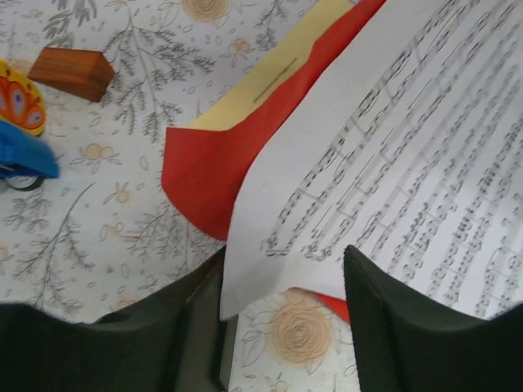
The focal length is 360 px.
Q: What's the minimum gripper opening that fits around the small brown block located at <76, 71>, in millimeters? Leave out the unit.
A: 32
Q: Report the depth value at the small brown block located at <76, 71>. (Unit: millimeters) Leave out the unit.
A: 259
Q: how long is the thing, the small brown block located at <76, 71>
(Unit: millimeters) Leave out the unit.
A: 58
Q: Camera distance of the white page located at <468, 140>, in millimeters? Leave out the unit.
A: 287
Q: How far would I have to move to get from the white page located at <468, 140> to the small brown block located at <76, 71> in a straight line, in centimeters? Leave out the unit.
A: 30.2
